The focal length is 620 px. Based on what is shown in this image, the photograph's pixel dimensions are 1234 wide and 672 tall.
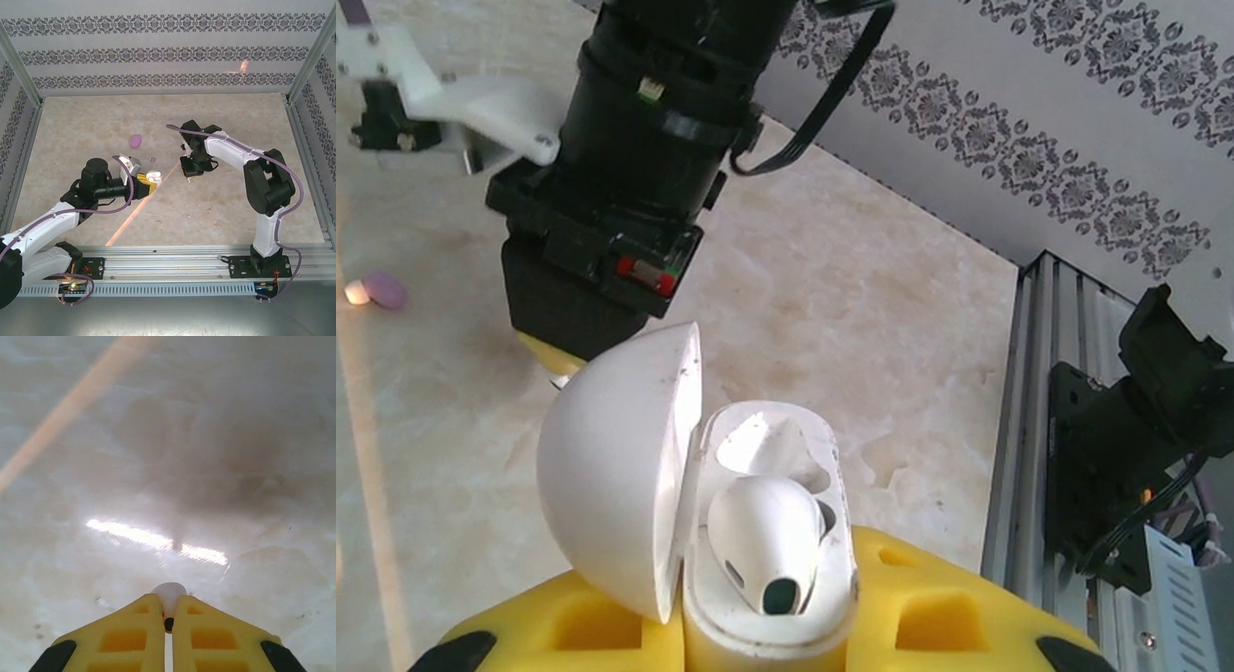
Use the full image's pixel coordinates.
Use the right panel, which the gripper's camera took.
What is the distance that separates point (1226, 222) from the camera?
0.330 meters

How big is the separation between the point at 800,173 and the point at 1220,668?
48.5cm

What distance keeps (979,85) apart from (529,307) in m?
0.563

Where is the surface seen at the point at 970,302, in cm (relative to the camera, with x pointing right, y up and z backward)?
(16.5, 2.9, -56.0)

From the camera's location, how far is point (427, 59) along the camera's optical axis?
47.7cm

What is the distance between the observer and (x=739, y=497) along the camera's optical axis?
7.0 centimetres

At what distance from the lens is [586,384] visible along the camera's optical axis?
0.072 m

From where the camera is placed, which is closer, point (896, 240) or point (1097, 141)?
point (896, 240)

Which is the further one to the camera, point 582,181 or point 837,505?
point 582,181

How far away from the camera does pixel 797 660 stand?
0.062 meters

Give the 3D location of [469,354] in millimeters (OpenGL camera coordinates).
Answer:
(-162, -10, -310)

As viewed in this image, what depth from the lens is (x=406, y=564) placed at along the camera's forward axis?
0.233 meters

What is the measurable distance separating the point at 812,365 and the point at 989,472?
13.6 centimetres

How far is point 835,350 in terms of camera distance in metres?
0.435

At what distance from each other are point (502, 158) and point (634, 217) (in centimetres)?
7.2

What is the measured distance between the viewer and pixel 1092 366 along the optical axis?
1.866 feet

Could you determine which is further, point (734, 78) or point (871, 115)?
point (871, 115)

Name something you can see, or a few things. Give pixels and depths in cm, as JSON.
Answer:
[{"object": "open case", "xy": [624, 462], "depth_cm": 6.2}]
